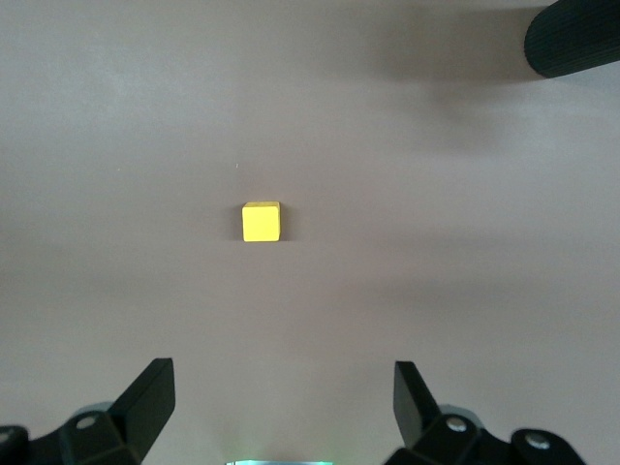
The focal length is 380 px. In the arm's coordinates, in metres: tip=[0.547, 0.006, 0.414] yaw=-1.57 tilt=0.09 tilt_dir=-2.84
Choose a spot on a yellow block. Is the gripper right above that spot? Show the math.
Yellow block: at (262, 215)
Going straight down, the gripper lands at: (295, 219)
Gap right in the picture ≈ -0.045 m
Gap up in the picture ≈ 0.013 m
Picture right, in the arm's axes = (cos(yaw), sin(yaw)) = (cos(-1.57), sin(-1.57)) = (0.001, -1.000)
Picture up, in the arm's axes = (-sin(yaw), cos(yaw)) = (1.000, 0.001)
Move = gap right × picture right + gap up × picture up = -0.045 × (0.001, -1.000) + 0.013 × (1.000, 0.001) = (0.013, 0.045) m
Goal = tip + move = (0.547, 0.006) + (0.013, 0.045) = (0.560, 0.051) m
Length of the move = √(0.013² + 0.045²) = 0.047 m
Lined up (within 0.02 m)? 0.047 ≥ 0.02, so no
